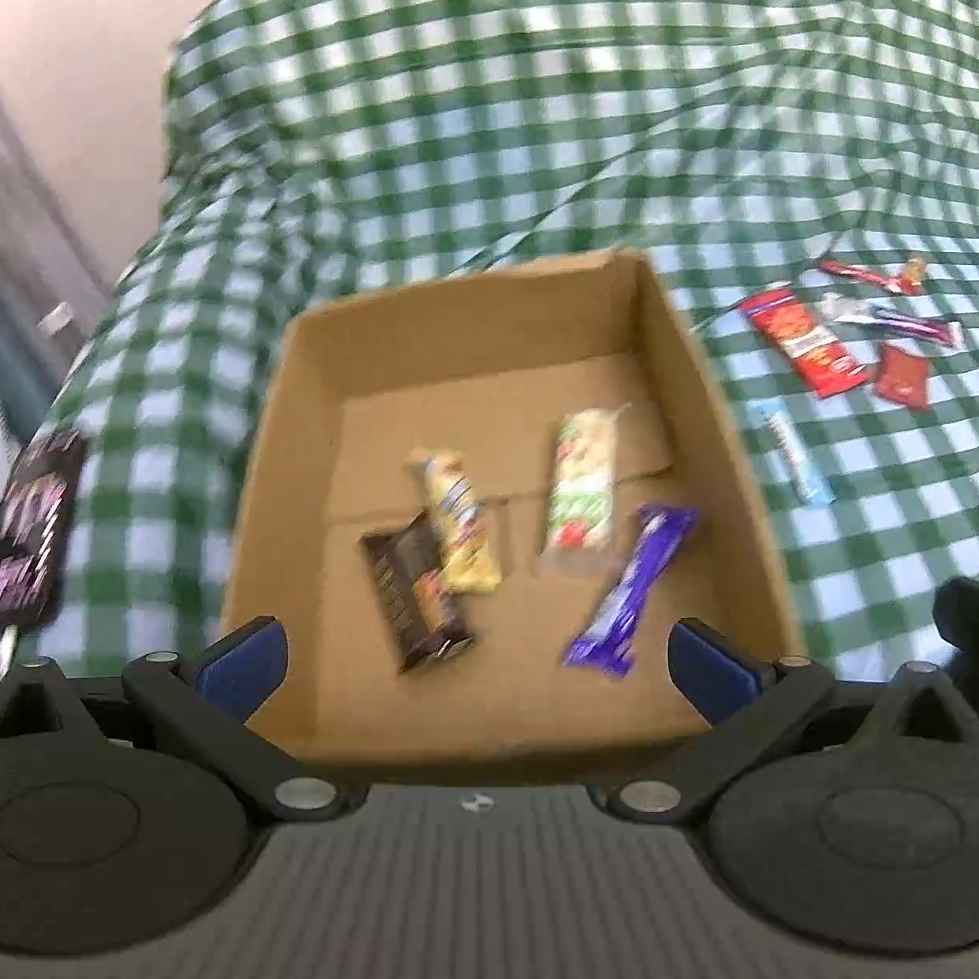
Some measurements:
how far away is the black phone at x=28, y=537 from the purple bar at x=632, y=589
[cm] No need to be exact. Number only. 37
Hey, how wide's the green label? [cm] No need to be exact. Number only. 4
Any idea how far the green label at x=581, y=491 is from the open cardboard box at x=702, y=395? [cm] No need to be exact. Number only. 10
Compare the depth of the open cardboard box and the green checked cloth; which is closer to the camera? open cardboard box
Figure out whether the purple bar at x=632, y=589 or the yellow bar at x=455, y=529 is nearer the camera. purple bar
